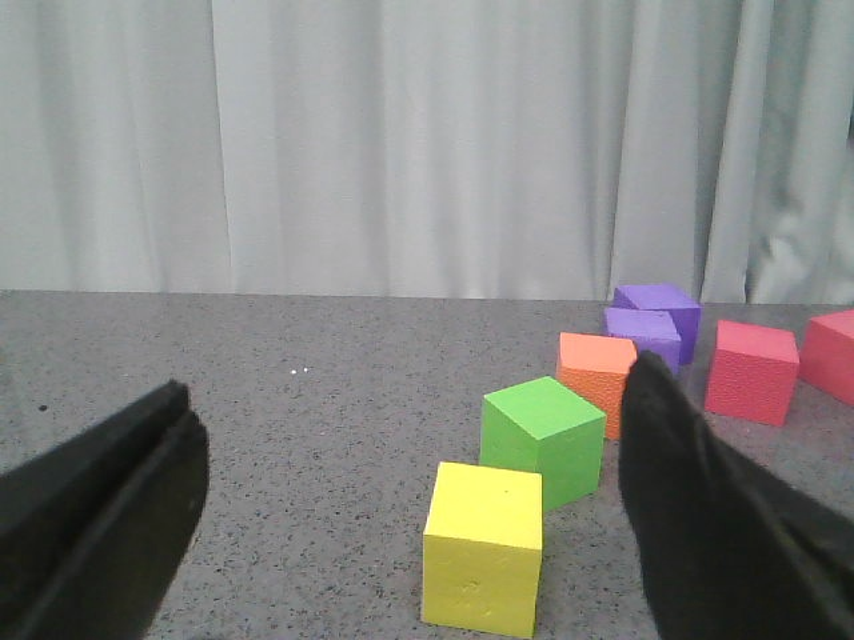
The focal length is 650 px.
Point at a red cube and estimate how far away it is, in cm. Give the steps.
Location: (829, 343)
Endpoints: (826, 315), (826, 391)
Size in the image = 391 - 315 = 76 px
Actual size: about 6.8 cm
Distance = focal length * actual size / size in the image = 650 * 6.8 / 76 = 58.2 cm
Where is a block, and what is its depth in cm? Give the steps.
Location: (485, 520)
Endpoints: (424, 543), (540, 555)
Size in the image = sqrt((540 - 424)^2 + (555 - 543)^2) = 117 px
Actual size: about 5.9 cm
Distance = focal length * actual size / size in the image = 650 * 5.9 / 117 = 32.8 cm
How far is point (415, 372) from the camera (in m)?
0.613
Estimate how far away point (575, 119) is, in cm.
70.8
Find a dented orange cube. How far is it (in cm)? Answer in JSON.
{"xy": [594, 363], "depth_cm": 50.8}
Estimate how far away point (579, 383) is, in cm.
50.4
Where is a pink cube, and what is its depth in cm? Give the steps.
Location: (754, 360)
Endpoints: (745, 418), (761, 326)
Size in the image = sqrt((761 - 745)^2 + (418 - 326)^2) = 93 px
Actual size: about 8.1 cm
Distance = focal length * actual size / size in the image = 650 * 8.1 / 93 = 56.6 cm
